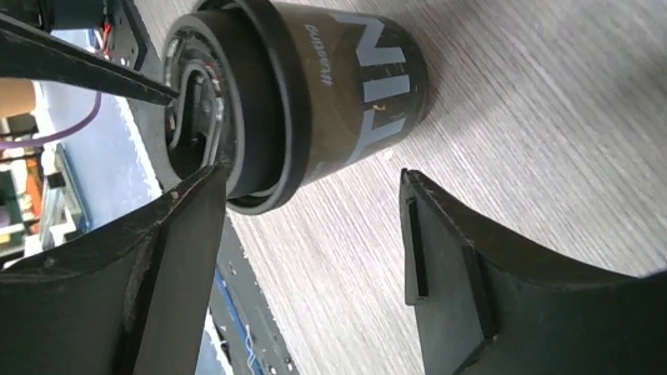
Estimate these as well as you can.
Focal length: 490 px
> width of the cup located at <295, 90>? Don't use digits.
Four inches.
> The cup located at <295, 90> — depth? Don't use digits.
Six inches.
